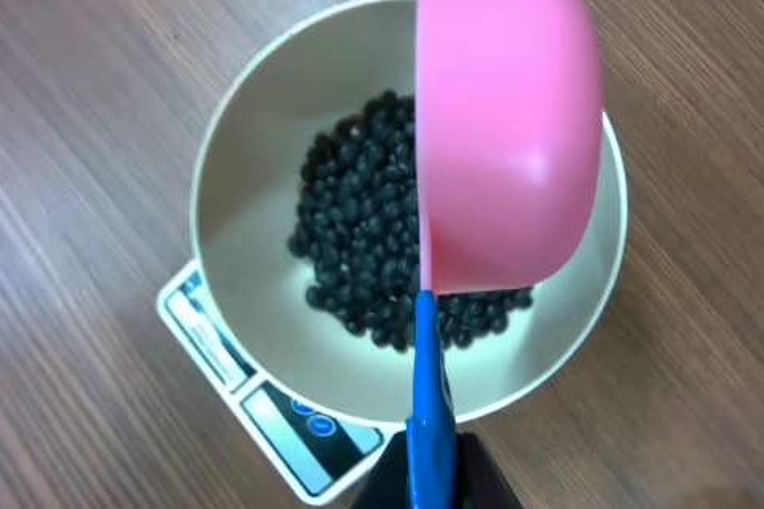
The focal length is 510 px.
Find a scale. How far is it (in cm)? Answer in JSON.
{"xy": [323, 451], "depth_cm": 27.6}
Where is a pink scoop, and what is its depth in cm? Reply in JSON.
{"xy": [510, 64], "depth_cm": 10.4}
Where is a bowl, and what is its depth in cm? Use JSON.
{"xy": [329, 65], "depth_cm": 22.5}
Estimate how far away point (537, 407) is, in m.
0.286
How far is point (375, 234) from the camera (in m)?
0.237
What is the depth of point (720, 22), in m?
0.290
